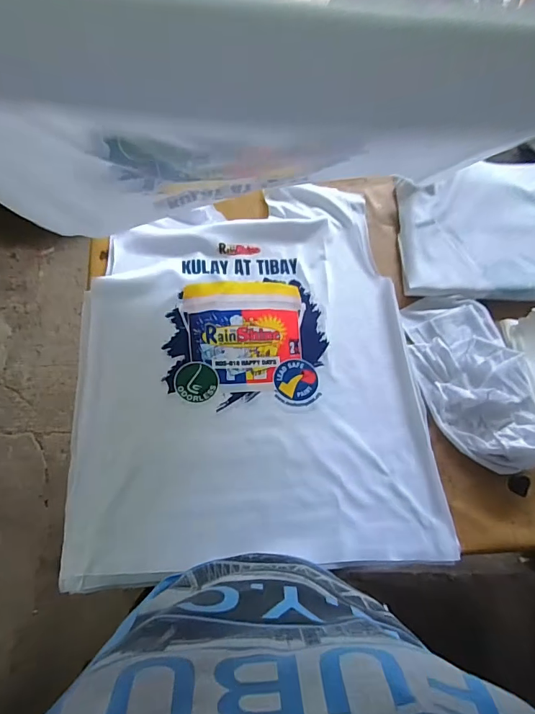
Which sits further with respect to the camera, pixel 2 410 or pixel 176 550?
pixel 2 410

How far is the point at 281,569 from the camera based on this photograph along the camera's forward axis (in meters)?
0.391

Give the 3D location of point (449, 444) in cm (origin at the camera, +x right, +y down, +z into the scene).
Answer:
(28.3, 14.0, 66.3)

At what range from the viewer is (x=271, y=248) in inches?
32.13

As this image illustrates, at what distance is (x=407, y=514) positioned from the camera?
601mm

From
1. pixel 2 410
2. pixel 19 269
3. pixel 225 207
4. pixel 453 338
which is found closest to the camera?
pixel 453 338

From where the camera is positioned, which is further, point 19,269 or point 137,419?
point 19,269

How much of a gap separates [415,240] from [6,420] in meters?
1.375

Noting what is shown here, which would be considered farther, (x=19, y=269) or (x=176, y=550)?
(x=19, y=269)

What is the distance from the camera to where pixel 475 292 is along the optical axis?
2.568ft

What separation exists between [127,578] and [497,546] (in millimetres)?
529

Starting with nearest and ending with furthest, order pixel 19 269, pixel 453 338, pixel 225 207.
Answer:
pixel 453 338 → pixel 225 207 → pixel 19 269

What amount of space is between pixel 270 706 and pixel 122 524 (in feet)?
1.417

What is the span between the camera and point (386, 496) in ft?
2.019

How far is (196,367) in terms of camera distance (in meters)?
0.693

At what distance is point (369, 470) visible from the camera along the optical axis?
62.8cm

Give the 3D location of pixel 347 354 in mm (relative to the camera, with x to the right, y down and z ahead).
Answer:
(133, 0, 726)

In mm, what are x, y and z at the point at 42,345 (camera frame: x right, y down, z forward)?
(-846, -35, 1563)

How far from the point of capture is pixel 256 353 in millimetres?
715

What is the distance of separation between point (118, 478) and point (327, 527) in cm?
31.6

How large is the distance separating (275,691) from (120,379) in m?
0.527

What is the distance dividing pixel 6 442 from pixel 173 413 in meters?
1.032

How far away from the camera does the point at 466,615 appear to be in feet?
3.758
